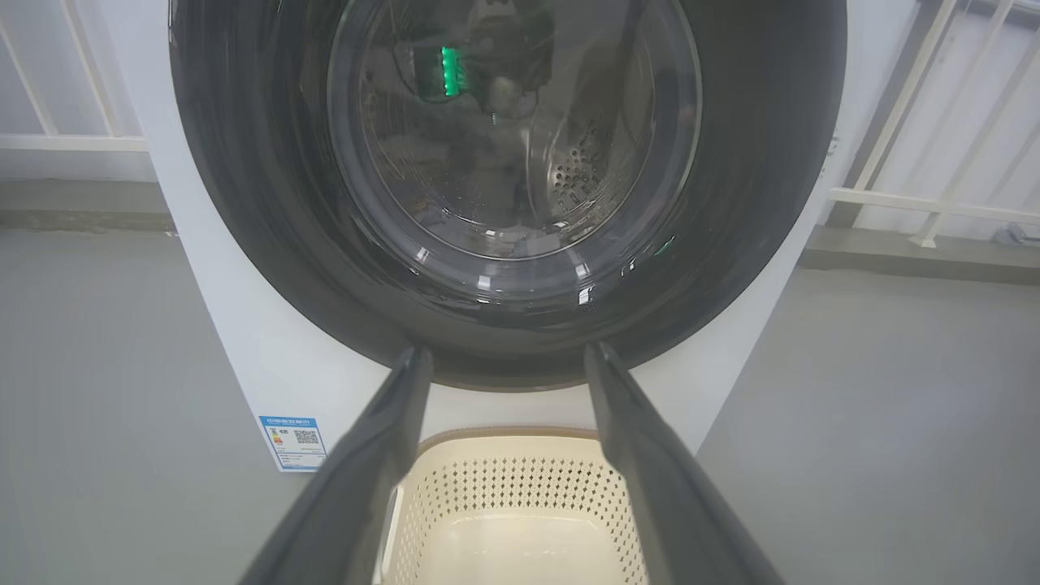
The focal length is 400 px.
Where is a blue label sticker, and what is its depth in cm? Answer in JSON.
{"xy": [294, 435], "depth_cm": 50.0}
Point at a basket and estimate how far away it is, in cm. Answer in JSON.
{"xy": [510, 514], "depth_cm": 54.7}
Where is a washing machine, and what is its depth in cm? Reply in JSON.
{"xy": [608, 204], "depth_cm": 37.5}
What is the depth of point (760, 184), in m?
0.331
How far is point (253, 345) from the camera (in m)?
0.418
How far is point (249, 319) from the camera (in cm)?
39.9
